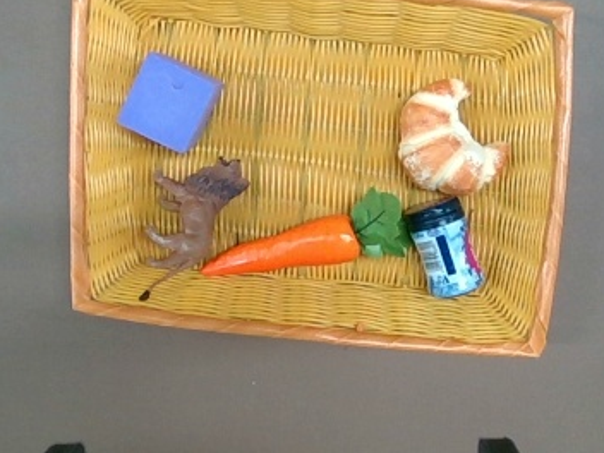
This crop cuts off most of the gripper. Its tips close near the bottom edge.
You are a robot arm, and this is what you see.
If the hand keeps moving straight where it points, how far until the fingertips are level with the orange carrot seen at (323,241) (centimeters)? 40.2 centimeters
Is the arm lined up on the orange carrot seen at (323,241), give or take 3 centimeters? yes
